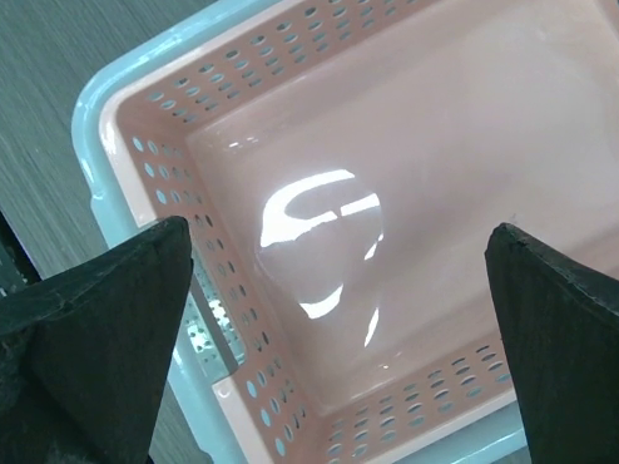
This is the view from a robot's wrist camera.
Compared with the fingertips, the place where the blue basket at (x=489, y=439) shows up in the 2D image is lower.
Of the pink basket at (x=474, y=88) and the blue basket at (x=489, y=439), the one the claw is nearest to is the blue basket.
